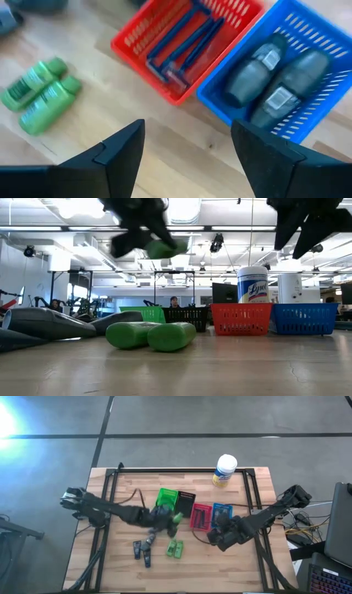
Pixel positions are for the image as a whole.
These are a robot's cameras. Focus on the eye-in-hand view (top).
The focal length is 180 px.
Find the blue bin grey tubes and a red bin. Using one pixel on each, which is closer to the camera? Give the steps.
Blue bin grey tubes: pixel (275, 82), depth ≈ 21.1 cm
Red bin: pixel (181, 49), depth ≈ 24.5 cm
Depths: 21.1 < 24.5
Closer: blue bin grey tubes
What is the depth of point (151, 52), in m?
0.254
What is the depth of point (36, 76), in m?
0.256
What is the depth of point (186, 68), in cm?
24.8
